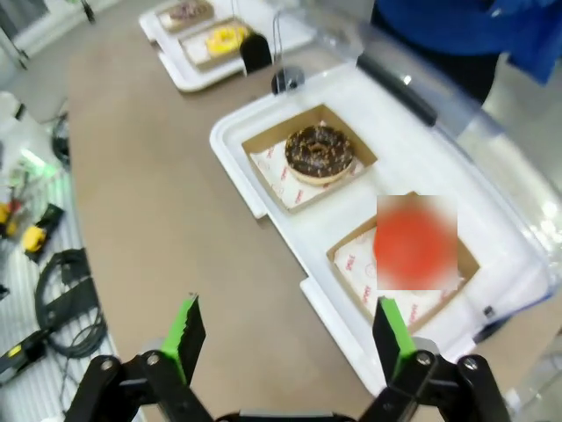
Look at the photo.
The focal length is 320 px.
What's the 3D distance the spot at pixel 442,149 to the spot at pixel 483,345? [cm] -> 28.9 centimeters
what is distance of the spot at pixel 414,213 to the camera
[cm] -> 36.6 centimeters
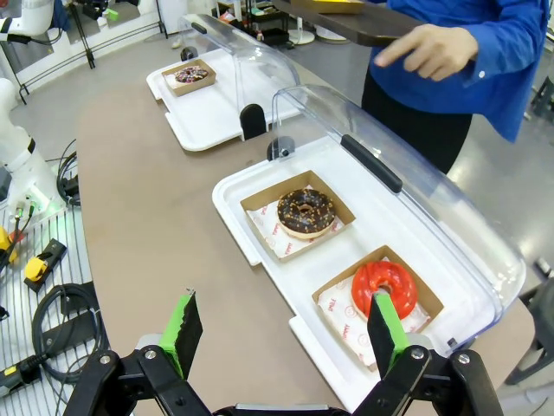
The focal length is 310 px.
What's the 3D distance the spot at pixel 206,149 to the spot at pixel 493,267? [cm] -> 56.5 centimeters
what is distance of the spot at pixel 411,138 to the camera
[cm] -> 77.9 centimeters
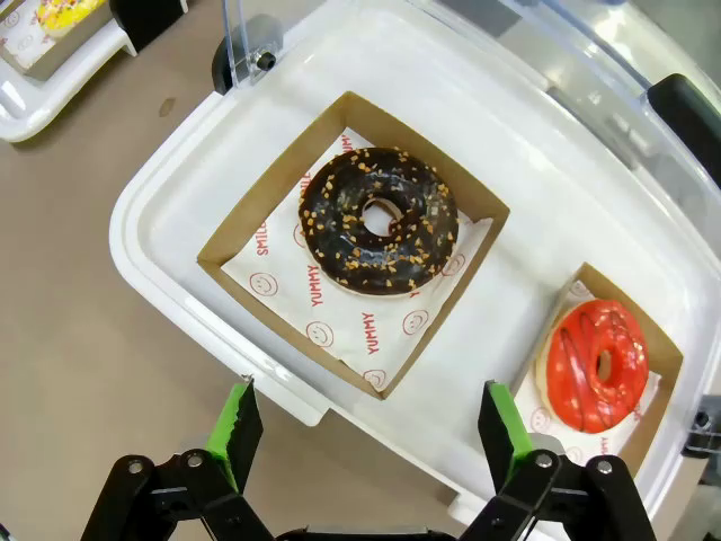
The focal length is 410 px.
What's the 3D distance the spot at pixel 23,182 to the spot at pixel 184,73? [cm] -> 15.4 centimeters
what is distance of the spot at pixel 497,328 to the camera
[cm] -> 25.9 centimeters
